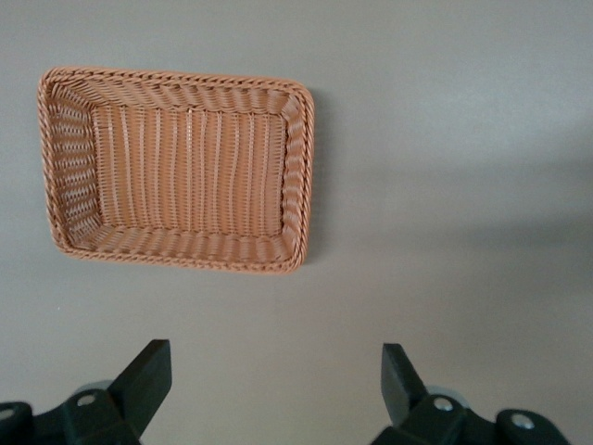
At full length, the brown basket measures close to 343 mm.
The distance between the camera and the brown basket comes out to 510 mm.
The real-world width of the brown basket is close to 244 mm.
